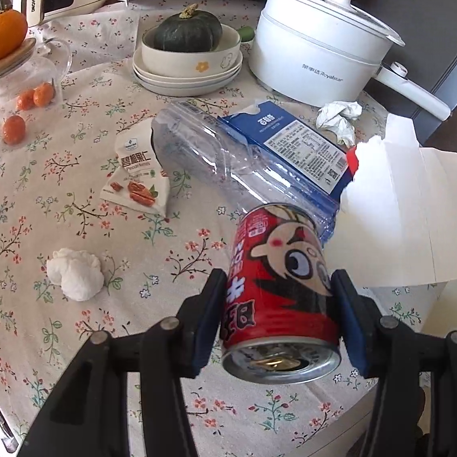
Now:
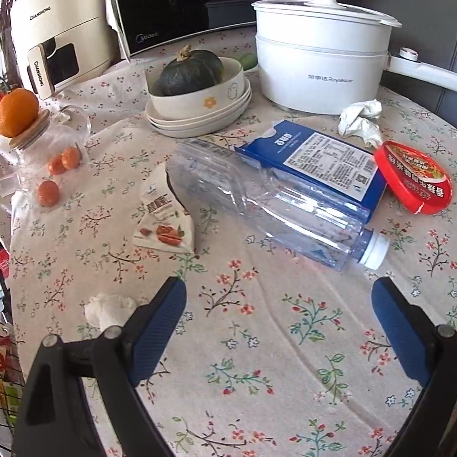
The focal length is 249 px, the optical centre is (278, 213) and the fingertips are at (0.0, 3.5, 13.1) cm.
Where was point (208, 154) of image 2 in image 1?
[198, 120]
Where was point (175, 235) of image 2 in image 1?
[148, 195]
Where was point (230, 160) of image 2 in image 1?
[218, 131]
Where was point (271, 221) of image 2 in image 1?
[247, 196]
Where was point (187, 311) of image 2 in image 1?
[153, 275]
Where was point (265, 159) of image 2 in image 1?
[247, 136]
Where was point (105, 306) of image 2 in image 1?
[72, 263]
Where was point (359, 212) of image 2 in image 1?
[327, 204]
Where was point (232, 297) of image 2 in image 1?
[199, 265]
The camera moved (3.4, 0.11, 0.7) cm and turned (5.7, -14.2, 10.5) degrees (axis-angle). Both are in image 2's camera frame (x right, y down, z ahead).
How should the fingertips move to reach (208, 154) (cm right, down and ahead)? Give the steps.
Match in image 1: (198, 120)
Lens distortion: too large to triangulate
Depth by eye ~ 23.3 cm
Right of the camera ~ -6.8 cm
Down from the camera ~ -5.7 cm
Offset = (right, down, depth) - fingertips = (-6.8, -5.7, 23.3) - (0.0, 3.5, 13.1) = (-6.8, -9.2, 10.2) cm
Between the fingers? no
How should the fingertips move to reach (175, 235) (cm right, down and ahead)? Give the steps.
Match in image 1: (148, 195)
Lens distortion: too large to triangulate
Depth by eye ~ 22.7 cm
Right of the camera ~ -10.0 cm
Down from the camera ~ 2.2 cm
Offset = (right, down, depth) - fingertips = (-10.0, 2.2, 22.7) - (0.0, 3.5, 13.1) = (-10.0, -1.3, 9.6) cm
Between the fingers? no
